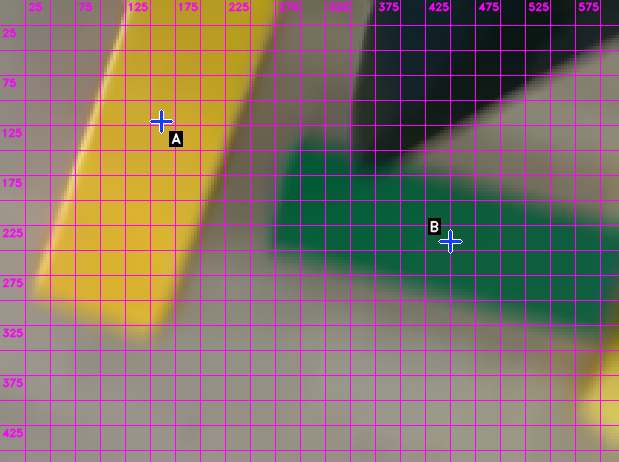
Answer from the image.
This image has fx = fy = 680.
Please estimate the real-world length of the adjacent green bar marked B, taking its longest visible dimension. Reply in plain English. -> around 0.075m
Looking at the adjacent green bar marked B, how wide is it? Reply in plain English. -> roughly 0.024m
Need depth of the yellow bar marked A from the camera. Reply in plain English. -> Looks like 0.141m.
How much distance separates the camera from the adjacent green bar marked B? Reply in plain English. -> It's about 0.144m away.
